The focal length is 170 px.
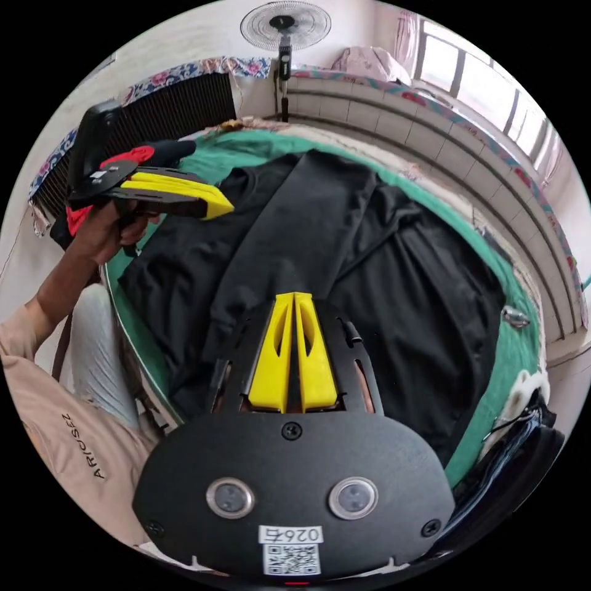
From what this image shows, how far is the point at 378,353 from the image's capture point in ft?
0.669

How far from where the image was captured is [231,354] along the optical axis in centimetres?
7.6

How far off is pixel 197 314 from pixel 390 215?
395mm

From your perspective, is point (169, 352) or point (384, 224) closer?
point (169, 352)

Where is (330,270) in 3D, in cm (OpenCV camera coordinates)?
(4.9, -4.2, 24.9)

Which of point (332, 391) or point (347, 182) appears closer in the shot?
point (332, 391)

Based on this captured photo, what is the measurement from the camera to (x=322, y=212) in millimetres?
312

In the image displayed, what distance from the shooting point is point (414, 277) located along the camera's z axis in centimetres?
24.6

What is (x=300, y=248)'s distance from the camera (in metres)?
0.279

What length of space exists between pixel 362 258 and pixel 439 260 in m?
0.165

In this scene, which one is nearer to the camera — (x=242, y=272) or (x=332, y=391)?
(x=332, y=391)

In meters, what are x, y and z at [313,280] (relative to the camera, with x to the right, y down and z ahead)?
(0.022, -0.027, 0.243)

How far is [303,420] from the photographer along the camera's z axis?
47 millimetres

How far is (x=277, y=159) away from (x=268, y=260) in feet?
1.174

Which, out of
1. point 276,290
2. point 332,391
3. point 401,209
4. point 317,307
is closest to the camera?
point 332,391

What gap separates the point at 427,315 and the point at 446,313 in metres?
0.039

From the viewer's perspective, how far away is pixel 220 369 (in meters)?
0.069

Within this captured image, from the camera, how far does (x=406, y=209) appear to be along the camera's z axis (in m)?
0.299

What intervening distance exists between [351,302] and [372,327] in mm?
45

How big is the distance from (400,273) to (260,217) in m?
0.271

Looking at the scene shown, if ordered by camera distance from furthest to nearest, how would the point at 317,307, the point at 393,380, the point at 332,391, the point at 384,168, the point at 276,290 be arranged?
the point at 384,168, the point at 276,290, the point at 393,380, the point at 317,307, the point at 332,391

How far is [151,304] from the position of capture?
0.741ft

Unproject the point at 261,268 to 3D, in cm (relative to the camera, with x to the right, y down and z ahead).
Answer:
(-5.6, -4.9, 26.8)
